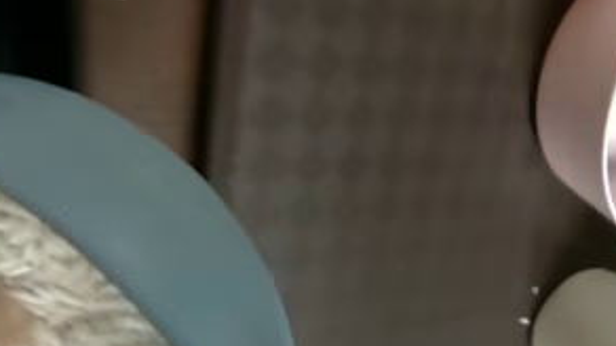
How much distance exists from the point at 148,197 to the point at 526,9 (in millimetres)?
210

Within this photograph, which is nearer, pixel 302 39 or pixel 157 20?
pixel 157 20

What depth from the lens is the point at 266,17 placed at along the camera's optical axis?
0.220m

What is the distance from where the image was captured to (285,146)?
237mm

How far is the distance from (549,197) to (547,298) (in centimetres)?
5.5

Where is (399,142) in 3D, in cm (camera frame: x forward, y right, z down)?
(26.0, 3.4, -1.1)

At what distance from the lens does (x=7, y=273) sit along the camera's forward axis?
13.0cm

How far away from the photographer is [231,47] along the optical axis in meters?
0.218

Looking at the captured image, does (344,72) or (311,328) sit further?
(311,328)

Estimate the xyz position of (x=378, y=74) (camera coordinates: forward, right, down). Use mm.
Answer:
(246, 24, -34)

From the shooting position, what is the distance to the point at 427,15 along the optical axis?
24.9 cm

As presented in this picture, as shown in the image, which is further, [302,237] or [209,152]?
[302,237]

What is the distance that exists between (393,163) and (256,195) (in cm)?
5.7

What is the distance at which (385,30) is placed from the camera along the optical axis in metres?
0.243

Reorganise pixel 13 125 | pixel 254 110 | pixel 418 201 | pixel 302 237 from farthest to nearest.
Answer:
pixel 418 201 → pixel 302 237 → pixel 254 110 → pixel 13 125

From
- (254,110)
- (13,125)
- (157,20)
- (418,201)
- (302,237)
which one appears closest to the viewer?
(13,125)

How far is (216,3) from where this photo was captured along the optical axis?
212 mm

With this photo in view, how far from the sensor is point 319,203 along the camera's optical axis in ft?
0.822

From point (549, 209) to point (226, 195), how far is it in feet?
0.520

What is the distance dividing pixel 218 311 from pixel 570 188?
0.260 m

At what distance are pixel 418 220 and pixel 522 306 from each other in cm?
8.7

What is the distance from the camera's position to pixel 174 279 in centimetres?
8.5

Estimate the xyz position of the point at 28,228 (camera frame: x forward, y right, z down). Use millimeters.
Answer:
(127, -53, 11)
